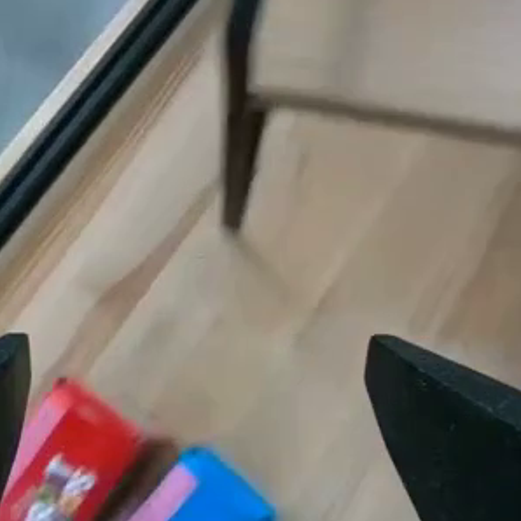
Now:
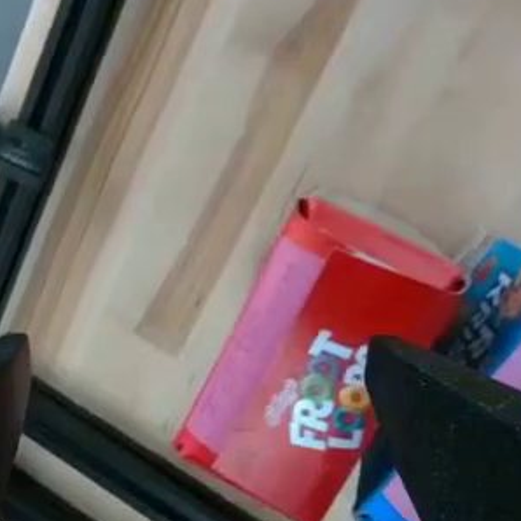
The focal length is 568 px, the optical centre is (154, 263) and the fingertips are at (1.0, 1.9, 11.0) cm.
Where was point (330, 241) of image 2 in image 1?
[70, 401]
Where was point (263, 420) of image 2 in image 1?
[9, 516]
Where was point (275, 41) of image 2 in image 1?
[101, 291]
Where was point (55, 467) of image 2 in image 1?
out of view
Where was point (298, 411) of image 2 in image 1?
[32, 511]
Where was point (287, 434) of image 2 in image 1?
out of view
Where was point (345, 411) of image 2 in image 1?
[60, 514]
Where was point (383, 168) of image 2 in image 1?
[158, 387]
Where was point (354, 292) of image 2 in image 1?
[78, 434]
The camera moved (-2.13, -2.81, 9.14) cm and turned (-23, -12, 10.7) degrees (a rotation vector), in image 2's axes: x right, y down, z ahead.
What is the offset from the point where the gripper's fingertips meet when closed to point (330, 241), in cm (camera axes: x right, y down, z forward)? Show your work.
Match in image 1: (70, 401)
Lens distortion: small
Without the rotation = (70, 401) rotated by (23, 12, -10.7) degrees = (196, 172)
Disparity in x = 196 - 330 = -134 px
Pixels from centre = 196 - 154 = 42 px
Depth = (focal length · move right - pixels from centre · move ahead) / disparity = (568 · (-2.13) - 42 · 9.14) / (-134) = (-1209.84 - 383.88) / (-134) = -1593.72 / (-134) = 11.9 cm
Right of the camera = (x - centre x) · depth / focal length = (330 - 154) · 11.9 / 568 = 3.7 cm
Down from the camera = (y - centre y) · depth / focal length = (241 - 263) · 11.9 / 568 = -0.5 cm
Offset = (right, down, depth) - fingertips = (3.7, -0.5, 11.9) - (1.0, 1.9, 11.0) = (2.7, -2.4, 0.9) cm
Between the fingers? no
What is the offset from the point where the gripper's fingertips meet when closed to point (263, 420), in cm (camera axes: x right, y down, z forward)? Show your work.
Match in image 1: (9, 516)
Lens distortion: small
Without the rotation = (9, 516) rotated by (23, 12, -10.7) degrees = (163, 280)
Disparity in y = 280 - 420 = -140 px
Pixels from centre = 280 - 263 = 17 px
Depth = (focal length · move down - pixels from centre · move ahead) / disparity = (568 · (-2.81) - 17 · 9.14) / (-140) = (-1596.08 - 155.38) / (-140) = -1751.46 / (-140) = 12.5 cm
Right of the camera = (x - centre x) · depth / focal length = (263 - 154) · 12.5 / 568 = 2.4 cm
Down from the camera = (y - centre y) · depth / focal length = (420 - 263) · 12.5 / 568 = 3.5 cm
Offset = (right, down, depth) - fingertips = (2.4, 3.5, 12.5) - (1.0, 1.9, 11.0) = (1.4, 1.6, 1.5) cm
Between the fingers? no
